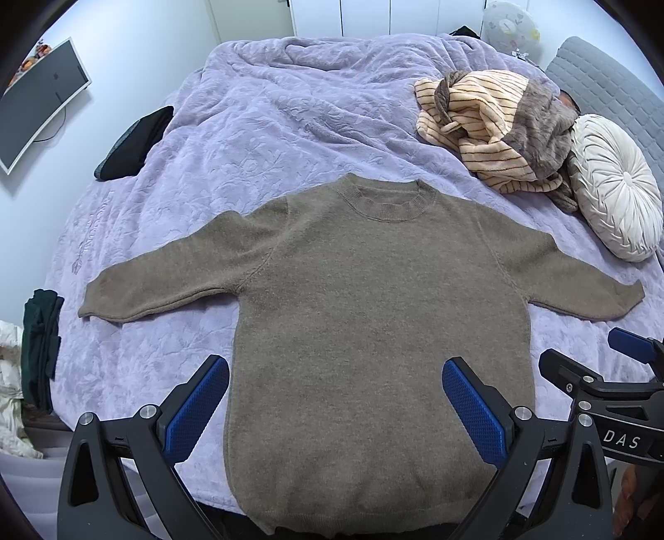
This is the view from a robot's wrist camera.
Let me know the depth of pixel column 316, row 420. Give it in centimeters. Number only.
25.2
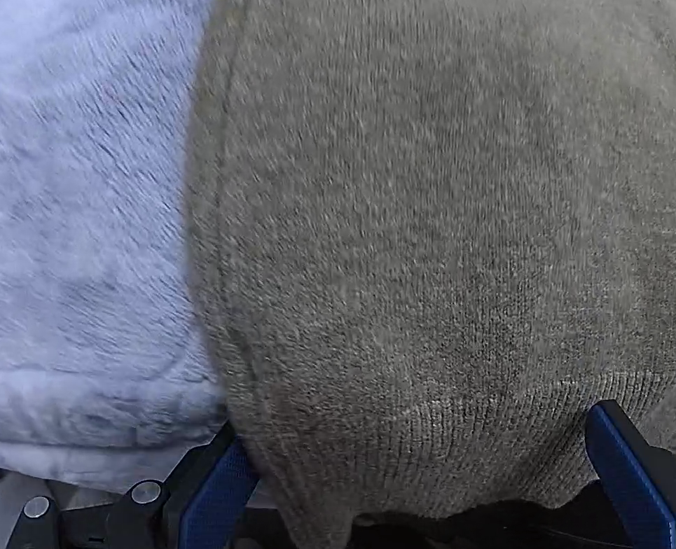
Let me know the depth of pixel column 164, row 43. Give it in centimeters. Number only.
14.5
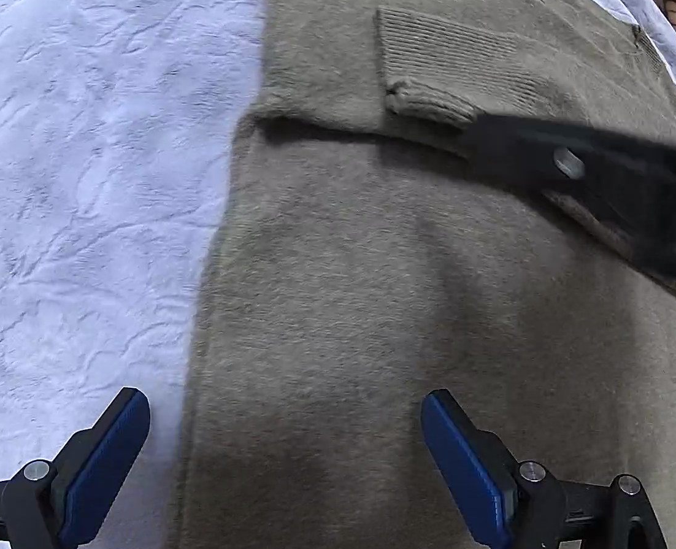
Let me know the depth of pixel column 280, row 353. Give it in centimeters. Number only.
11.0
